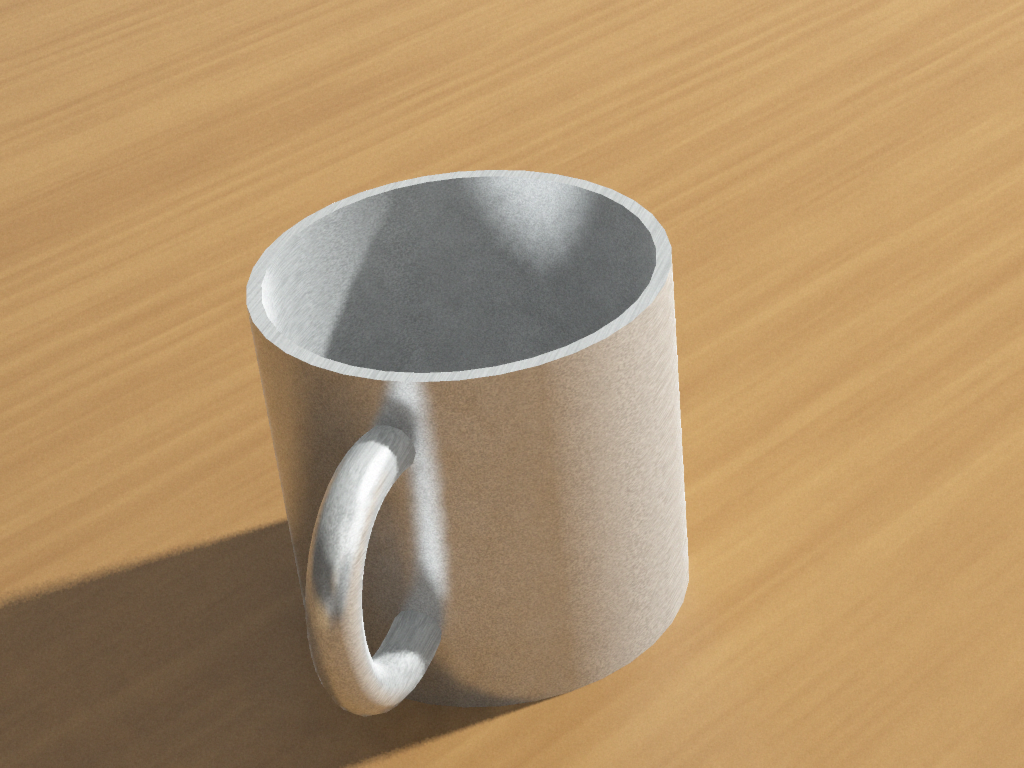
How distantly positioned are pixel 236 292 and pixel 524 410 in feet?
0.677

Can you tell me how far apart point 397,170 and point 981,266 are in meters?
0.181

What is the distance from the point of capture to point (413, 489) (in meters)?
0.363

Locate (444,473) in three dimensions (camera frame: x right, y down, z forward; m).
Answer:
(-0.012, 0.016, 0.359)

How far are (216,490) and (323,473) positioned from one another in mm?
97

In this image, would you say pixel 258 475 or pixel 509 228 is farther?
pixel 258 475

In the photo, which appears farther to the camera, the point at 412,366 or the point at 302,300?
the point at 412,366

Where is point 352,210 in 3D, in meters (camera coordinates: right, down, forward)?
(-0.033, -0.036, 0.411)

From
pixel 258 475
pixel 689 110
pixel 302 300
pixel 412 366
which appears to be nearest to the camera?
pixel 302 300

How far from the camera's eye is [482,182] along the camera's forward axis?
1.366 feet

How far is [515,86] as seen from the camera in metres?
0.642

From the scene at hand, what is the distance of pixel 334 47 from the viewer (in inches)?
26.96

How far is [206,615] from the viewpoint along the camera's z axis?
422mm

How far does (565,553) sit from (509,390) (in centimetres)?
4.0

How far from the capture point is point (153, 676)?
407 mm

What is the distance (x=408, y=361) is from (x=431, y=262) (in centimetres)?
2.4

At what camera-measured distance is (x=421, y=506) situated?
14.34 inches

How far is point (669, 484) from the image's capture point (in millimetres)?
391

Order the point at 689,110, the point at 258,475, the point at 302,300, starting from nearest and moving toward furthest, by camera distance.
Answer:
the point at 302,300
the point at 258,475
the point at 689,110

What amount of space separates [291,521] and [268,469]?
0.072 m

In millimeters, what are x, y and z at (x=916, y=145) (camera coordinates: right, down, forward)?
(120, -71, 580)

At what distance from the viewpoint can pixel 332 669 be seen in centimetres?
34.1
